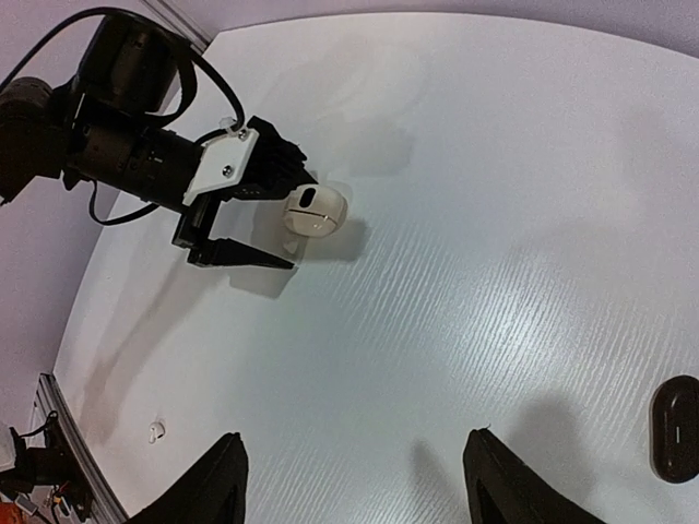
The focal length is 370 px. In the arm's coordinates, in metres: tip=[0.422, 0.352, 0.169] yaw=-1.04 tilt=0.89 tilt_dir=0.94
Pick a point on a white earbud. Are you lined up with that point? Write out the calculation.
White earbud: at (317, 210)
Going straight down, the gripper lands at: (462, 414)
Error right in the image ≈ -0.097 m
Error up in the image ≈ 0.164 m
Image right, in the arm's axes = (cos(yaw), sin(yaw)) = (cos(-1.04), sin(-1.04)) = (0.506, -0.862)
Image up, in the arm's axes = (-sin(yaw), cos(yaw)) = (0.862, 0.506)
Move = error right × image right + error up × image up = -0.097 × (0.506, -0.862) + 0.164 × (0.862, 0.506) = (0.092, 0.167) m
Target = tip + move = (0.422, 0.352) + (0.092, 0.167) = (0.514, 0.519) m
Length of the move = √(0.092² + 0.167²) = 0.191 m
Lined up (within 0.02 m)? 0.191 ≥ 0.02, so no
